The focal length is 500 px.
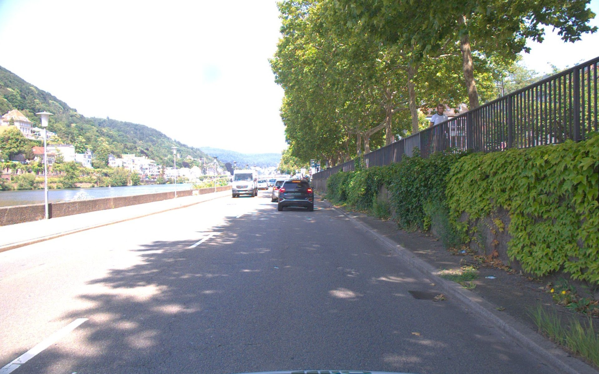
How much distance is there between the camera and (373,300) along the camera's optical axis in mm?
6561

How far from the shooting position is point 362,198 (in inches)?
867

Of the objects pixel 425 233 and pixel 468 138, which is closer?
pixel 468 138

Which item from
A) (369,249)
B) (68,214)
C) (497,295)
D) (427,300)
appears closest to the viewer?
(497,295)

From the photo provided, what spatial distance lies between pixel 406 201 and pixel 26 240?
392 inches

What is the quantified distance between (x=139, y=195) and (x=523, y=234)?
27.9 metres

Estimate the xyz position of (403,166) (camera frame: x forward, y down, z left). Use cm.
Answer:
(1447, -48, -286)

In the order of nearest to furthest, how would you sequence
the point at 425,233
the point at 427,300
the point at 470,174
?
the point at 427,300, the point at 470,174, the point at 425,233

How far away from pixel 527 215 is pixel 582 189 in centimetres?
181

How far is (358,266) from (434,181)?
3124mm

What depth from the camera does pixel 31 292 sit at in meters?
6.92

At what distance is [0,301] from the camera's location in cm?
650

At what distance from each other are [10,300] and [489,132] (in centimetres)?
823

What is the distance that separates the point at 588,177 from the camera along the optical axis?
5647mm

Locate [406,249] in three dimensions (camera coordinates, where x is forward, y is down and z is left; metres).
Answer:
(10.27, 1.28, -2.07)

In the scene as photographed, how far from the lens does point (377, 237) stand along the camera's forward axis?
13.5 metres

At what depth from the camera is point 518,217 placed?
755cm

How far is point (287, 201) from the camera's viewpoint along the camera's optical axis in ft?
79.8

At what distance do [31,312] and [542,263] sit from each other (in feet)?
21.3

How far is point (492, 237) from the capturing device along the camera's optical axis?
896 cm

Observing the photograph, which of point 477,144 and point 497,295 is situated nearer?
point 497,295

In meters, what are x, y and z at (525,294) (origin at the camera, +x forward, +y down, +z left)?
(6.20, 1.30, -2.73)

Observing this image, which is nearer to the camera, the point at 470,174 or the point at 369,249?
the point at 470,174
